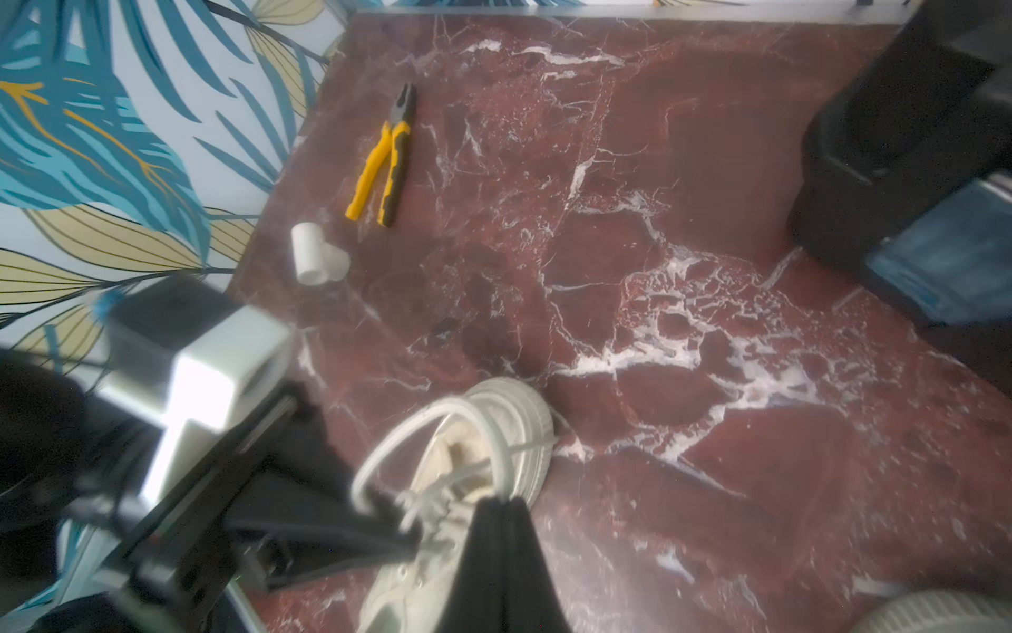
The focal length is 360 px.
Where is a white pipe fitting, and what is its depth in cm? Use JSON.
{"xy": [317, 251], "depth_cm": 40.7}
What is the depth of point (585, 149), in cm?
34.4
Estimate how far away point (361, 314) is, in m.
0.423
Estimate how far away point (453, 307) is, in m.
0.371
